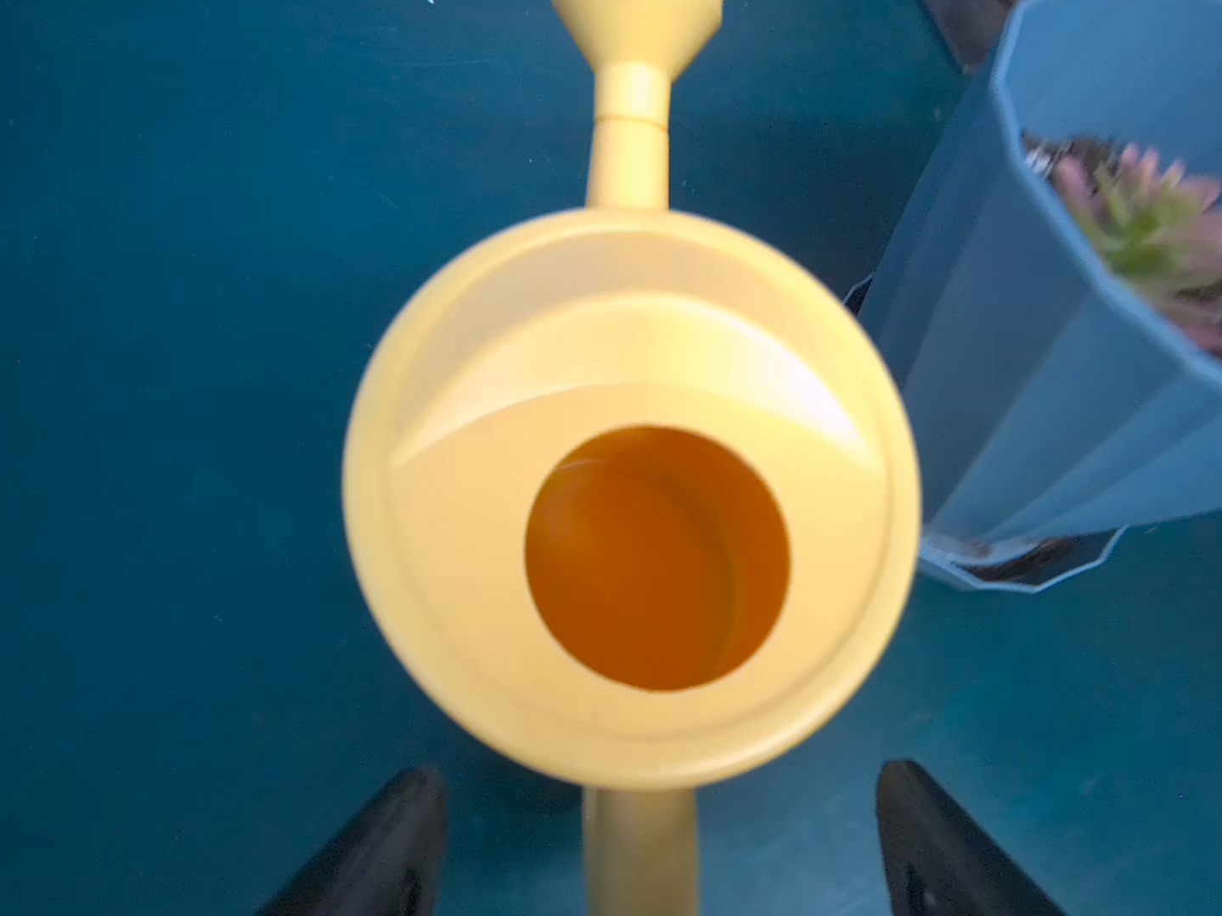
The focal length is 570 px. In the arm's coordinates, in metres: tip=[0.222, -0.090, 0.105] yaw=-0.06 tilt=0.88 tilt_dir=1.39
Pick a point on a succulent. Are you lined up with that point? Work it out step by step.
Succulent: pixel (1151, 217)
Spot straight below the gripper: (662, 776)
Offset right in the picture ≈ 0.125 m
Offset up in the picture ≈ 0.119 m
Picture right, in the arm's axes = (cos(yaw), sin(yaw)) = (cos(-0.06), sin(-0.06)) = (0.998, -0.060)
Picture up, in the arm's axes = (-sin(yaw), cos(yaw)) = (0.060, 0.998)
Move = offset right · picture right + offset up · picture up = 0.125 · (0.998, -0.060) + 0.119 · (0.060, 0.998) = (0.132, 0.111) m
Goal = tip + move = (0.222, -0.090) + (0.132, 0.111) = (0.354, 0.021) m
Distance to move = √(0.132² + 0.111²) = 0.172 m
Lined up (within 0.02 m)? 0.172 ≥ 0.02, so no
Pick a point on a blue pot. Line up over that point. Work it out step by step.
Blue pot: pixel (1083, 425)
Spot straight below the gripper: (662, 776)
Offset right in the picture ≈ 0.098 m
Offset up in the picture ≈ 0.066 m
Picture right, in the arm's axes = (cos(yaw), sin(yaw)) = (cos(-0.06), sin(-0.06)) = (0.998, -0.060)
Picture up, in the arm's axes = (-sin(yaw), cos(yaw)) = (0.060, 0.998)
Move = offset right · picture right + offset up · picture up = 0.098 · (0.998, -0.060) + 0.066 · (0.060, 0.998) = (0.102, 0.060) m
Goal = tip + move = (0.222, -0.090) + (0.102, 0.060) = (0.324, -0.030) m
Distance to move = √(0.102² + 0.060²) = 0.118 m
Lined up to begin with (within 0.02 m)? 0.118 ≥ 0.02, so no
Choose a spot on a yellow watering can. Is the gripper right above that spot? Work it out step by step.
Yellow watering can: pixel (624, 422)
Spot straight below the gripper: (662, 776)
Offset right in the picture ≈ -0.011 m
Offset up in the picture ≈ 0.046 m
Picture right, in the arm's axes = (cos(yaw), sin(yaw)) = (cos(-0.06), sin(-0.06)) = (0.998, -0.060)
Picture up, in the arm's axes = (-sin(yaw), cos(yaw)) = (0.060, 0.998)
Move = offset right · picture right + offset up · picture up = -0.011 · (0.998, -0.060) + 0.046 · (0.060, 0.998) = (-0.008, 0.047) m
Goal = tip + move = (0.222, -0.090) + (-0.008, 0.047) = (0.214, -0.043) m
Distance to move = √((-0.008)² + 0.047²) = 0.048 m
Lined up (within 0.02 m)? 0.048 ≥ 0.02, so no
